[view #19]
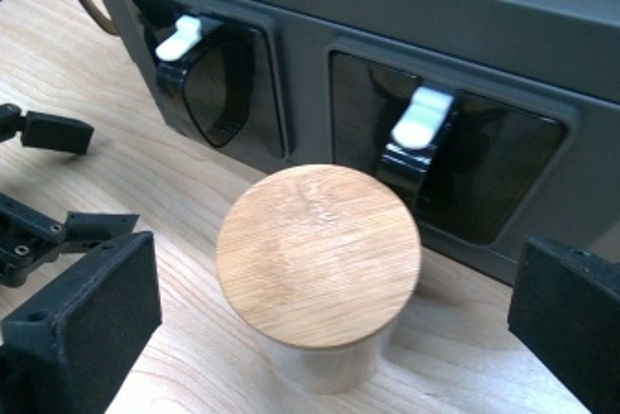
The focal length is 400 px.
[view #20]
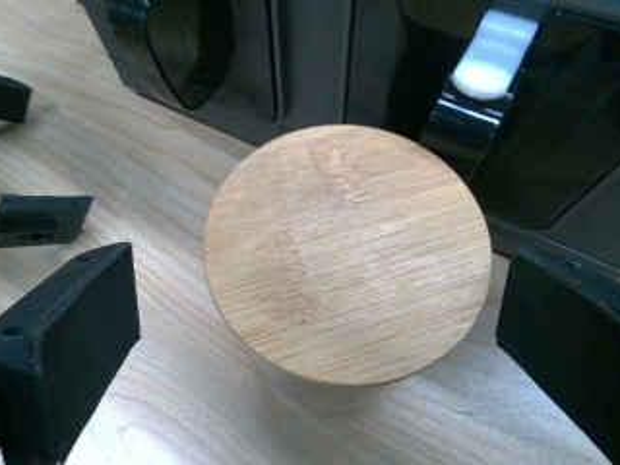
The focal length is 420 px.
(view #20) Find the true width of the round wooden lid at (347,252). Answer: I'd estimate 2.7 inches.
